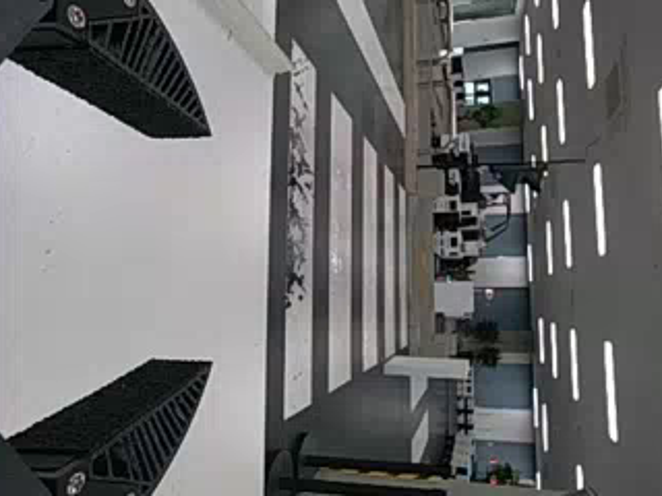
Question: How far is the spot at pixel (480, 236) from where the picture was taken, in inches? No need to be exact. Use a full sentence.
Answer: The spot at pixel (480, 236) is at a depth of 382 in.

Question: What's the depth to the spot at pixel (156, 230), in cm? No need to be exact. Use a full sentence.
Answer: Seen from the camera, the spot at pixel (156, 230) lies at a depth of 51 cm.

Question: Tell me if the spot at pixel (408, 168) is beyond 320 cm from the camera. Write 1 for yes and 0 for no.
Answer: 1

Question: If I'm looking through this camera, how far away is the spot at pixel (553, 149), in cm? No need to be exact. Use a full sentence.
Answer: Along the camera's viewing axis, the spot at pixel (553, 149) is 906 cm out.

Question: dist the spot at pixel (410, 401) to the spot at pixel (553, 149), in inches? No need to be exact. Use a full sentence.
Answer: From the spot at pixel (410, 401) to the spot at pixel (553, 149) it is 241 in.

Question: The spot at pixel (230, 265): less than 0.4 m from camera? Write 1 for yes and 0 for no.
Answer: 0

